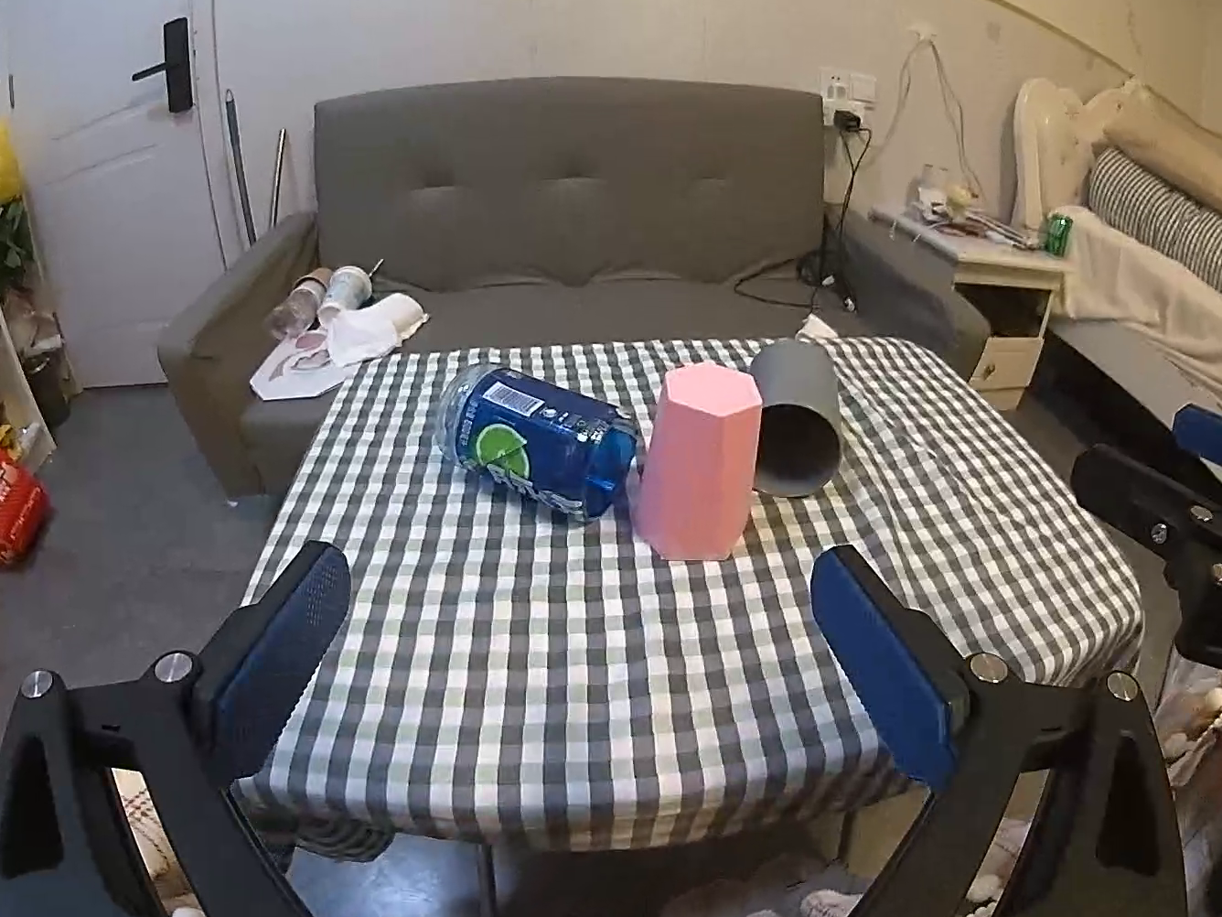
Side to side, the width of the blue bottle near x=541, y=441 is about 66 mm.
At its longest, the blue bottle near x=541, y=441 measures roughly 119 mm.
Of the pink faceted cup near x=699, y=462 and the grey sofa near x=564, y=192, the camera is farther from the grey sofa.
